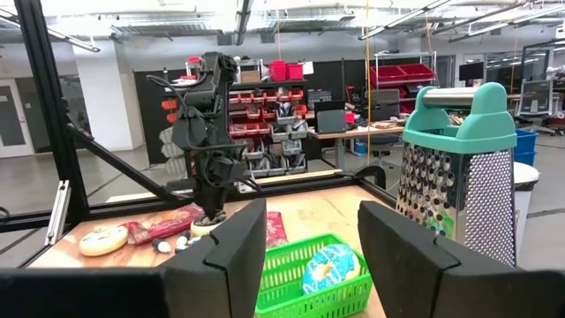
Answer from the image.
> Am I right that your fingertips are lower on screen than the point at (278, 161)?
yes
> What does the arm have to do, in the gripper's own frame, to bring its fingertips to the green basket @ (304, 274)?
right 0.015 m, then down 0.212 m, then forward 0.198 m
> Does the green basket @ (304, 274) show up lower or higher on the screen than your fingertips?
lower
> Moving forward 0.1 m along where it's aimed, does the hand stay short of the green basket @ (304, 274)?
yes
